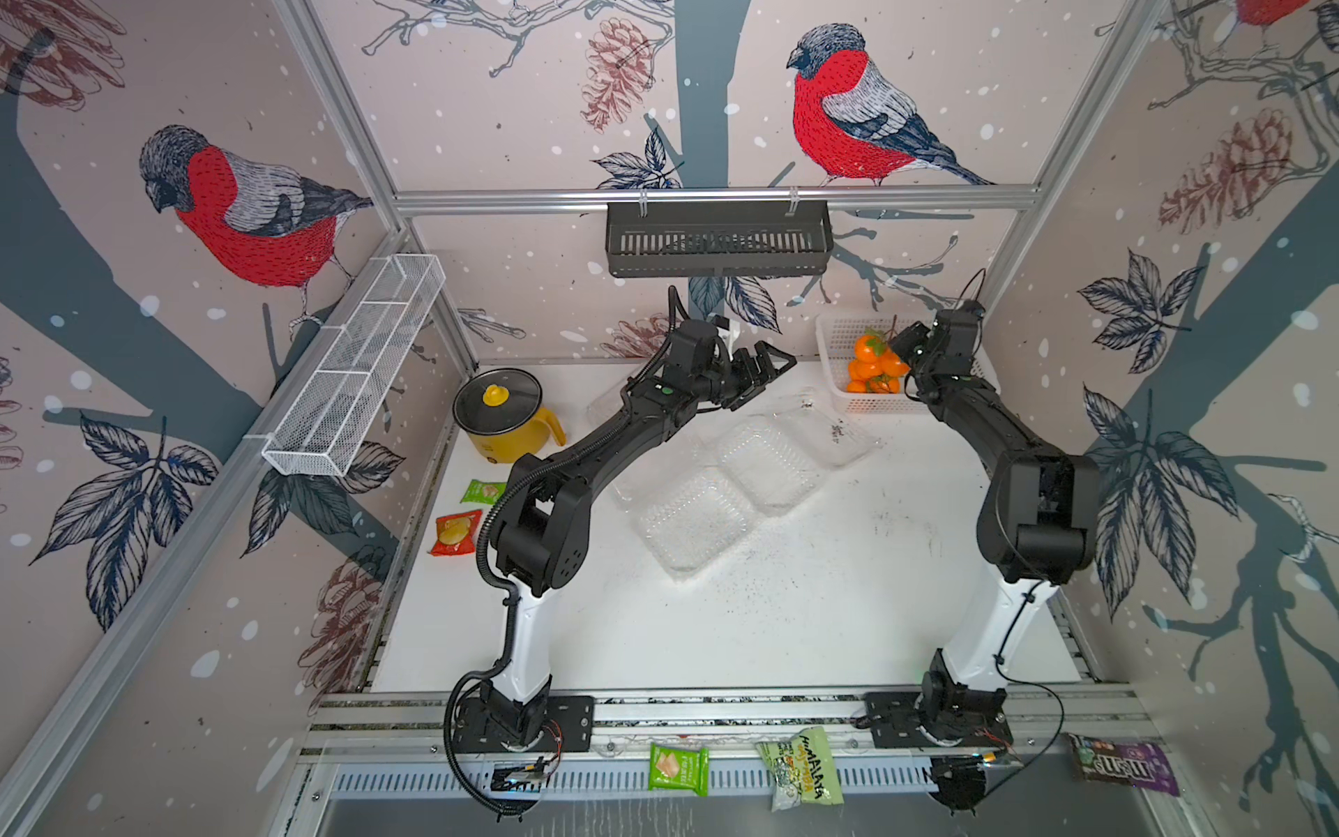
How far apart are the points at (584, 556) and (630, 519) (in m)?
0.347
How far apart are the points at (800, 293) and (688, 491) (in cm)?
52.0
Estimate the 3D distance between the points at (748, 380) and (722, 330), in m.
0.111
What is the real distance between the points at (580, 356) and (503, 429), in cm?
37.3
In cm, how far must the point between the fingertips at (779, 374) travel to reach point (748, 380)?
10.8
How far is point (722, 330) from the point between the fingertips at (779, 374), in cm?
12.4
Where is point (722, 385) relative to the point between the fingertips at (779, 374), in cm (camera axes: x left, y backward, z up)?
10.3, 8.8, -2.2
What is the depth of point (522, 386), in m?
1.039
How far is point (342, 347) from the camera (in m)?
0.778
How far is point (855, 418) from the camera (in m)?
1.110
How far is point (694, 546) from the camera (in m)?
0.929
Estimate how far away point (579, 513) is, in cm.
52.1
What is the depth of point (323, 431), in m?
0.712
